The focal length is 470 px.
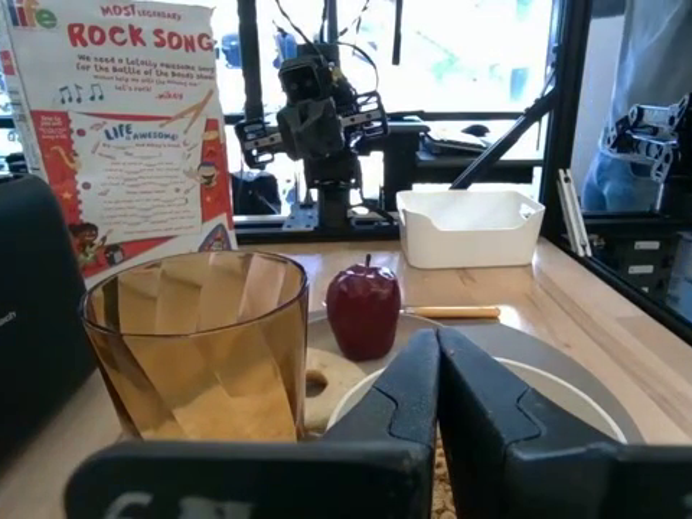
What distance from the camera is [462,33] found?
11.084 feet

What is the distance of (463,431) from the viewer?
7.5 cm

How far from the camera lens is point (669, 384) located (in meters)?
0.383

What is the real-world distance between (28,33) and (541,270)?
64.7 centimetres

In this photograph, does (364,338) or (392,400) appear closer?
(392,400)

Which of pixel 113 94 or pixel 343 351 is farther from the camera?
pixel 113 94

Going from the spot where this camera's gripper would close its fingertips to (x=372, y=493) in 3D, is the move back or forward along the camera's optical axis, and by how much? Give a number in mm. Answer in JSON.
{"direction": "back", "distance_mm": 73}

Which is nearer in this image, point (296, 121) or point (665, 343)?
point (665, 343)

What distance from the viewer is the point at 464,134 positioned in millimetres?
1411

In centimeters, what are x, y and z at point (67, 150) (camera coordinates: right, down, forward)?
(-29.7, -11.7, 52.8)

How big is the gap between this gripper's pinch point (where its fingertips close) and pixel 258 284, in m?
0.147

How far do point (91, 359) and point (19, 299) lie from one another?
0.098 m

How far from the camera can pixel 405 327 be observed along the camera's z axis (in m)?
0.478

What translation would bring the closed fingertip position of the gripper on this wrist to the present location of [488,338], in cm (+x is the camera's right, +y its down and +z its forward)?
(12.4, 6.0, 35.4)

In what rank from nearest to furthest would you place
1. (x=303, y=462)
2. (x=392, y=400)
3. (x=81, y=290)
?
(x=303, y=462), (x=392, y=400), (x=81, y=290)

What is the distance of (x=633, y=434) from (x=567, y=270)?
34.4 cm

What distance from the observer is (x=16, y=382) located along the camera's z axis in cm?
32.9

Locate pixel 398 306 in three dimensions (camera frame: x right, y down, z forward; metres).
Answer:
(0.049, 0.043, 0.426)

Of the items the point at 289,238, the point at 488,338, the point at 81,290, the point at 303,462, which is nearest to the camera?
the point at 303,462

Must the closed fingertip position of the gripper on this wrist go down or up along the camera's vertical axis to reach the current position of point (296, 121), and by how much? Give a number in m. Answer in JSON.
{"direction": "up", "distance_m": 0.187}

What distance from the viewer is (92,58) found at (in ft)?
1.686

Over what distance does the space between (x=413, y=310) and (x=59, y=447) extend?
338mm

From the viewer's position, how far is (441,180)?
118.0 cm

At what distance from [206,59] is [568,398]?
0.541 metres

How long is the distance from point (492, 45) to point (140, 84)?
3.461 m

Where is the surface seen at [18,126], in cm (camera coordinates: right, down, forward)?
(-33.1, -13.5, 50.4)

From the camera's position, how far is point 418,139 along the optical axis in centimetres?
113.5
